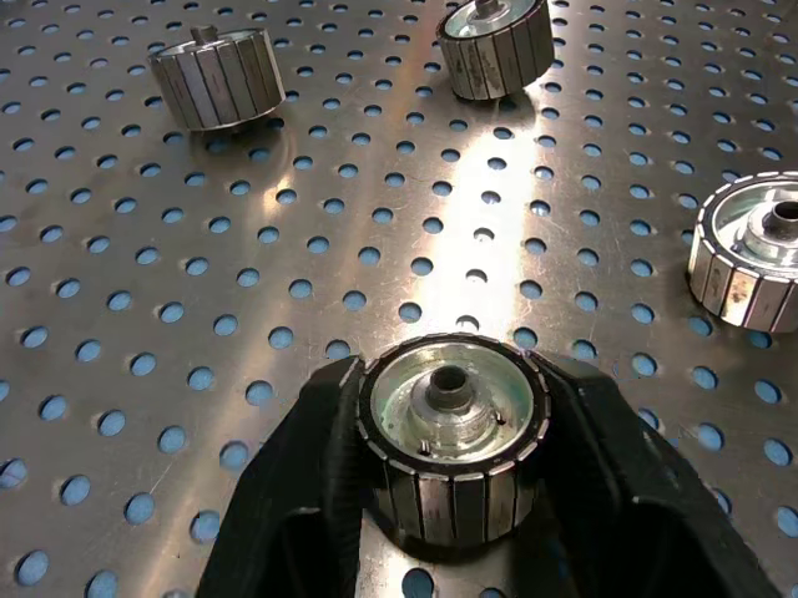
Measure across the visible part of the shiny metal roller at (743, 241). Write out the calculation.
Real size ≈ 4.2 cm
Opposite edges: (743, 177), (743, 327)
Size in pixels = 327 - 177 = 150 px
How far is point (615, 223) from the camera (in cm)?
15.4
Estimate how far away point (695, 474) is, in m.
0.067
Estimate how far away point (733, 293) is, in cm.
12.6
